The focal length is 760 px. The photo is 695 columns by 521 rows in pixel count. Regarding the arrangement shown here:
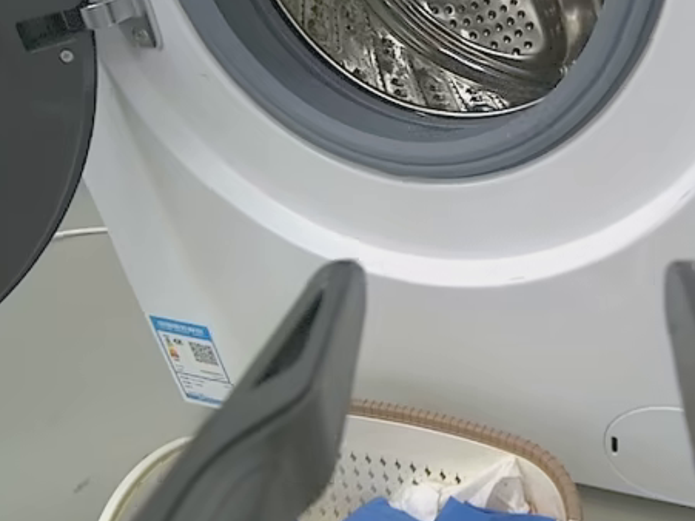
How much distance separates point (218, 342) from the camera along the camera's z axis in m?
0.737

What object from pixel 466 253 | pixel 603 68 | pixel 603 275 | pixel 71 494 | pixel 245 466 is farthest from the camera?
pixel 71 494

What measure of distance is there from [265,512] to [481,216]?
46.5 cm

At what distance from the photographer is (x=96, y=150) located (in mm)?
655

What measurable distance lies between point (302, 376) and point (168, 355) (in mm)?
723

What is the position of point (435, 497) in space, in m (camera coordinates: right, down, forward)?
(0.065, 0.177, 0.570)

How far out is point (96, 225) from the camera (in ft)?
4.099

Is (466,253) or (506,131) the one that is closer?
(506,131)

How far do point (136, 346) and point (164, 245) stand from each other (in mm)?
331

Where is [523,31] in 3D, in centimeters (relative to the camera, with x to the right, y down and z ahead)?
(19.2, -25.4, 81.6)

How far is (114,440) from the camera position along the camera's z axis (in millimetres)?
854

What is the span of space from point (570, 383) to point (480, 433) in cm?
8.2

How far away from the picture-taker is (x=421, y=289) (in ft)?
1.881

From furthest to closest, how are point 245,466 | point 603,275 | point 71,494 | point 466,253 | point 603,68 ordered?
point 71,494, point 466,253, point 603,275, point 603,68, point 245,466

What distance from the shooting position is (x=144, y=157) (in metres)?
0.633

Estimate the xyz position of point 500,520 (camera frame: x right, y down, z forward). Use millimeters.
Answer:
(103, 177, 511)

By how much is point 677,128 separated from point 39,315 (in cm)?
90.8

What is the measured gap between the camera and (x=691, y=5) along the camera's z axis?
382 millimetres

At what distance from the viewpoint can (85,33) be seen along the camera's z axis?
550mm

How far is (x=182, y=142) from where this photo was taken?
0.617 metres

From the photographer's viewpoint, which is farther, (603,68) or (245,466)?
(603,68)

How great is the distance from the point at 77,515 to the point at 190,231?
0.312m

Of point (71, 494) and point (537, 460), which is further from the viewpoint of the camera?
point (71, 494)
